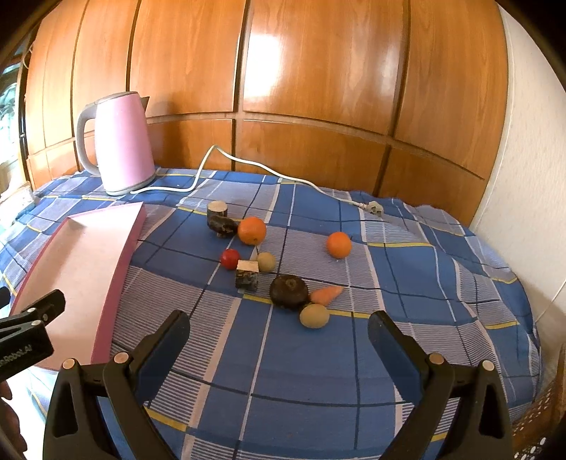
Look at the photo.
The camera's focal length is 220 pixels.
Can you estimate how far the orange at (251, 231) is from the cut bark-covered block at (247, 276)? ~0.085 meters
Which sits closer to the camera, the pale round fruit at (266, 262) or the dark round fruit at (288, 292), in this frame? The dark round fruit, I think.
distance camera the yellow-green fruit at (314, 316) Estimated at 0.204 meters.
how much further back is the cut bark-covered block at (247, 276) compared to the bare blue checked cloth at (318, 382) Around 0.067 meters, I think.
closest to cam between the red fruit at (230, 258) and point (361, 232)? The red fruit at (230, 258) is closer to the camera.
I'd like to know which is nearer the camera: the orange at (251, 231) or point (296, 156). The orange at (251, 231), I think.
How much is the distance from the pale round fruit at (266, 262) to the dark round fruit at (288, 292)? I'd say 0.056 meters.
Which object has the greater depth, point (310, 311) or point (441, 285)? Looks like point (441, 285).
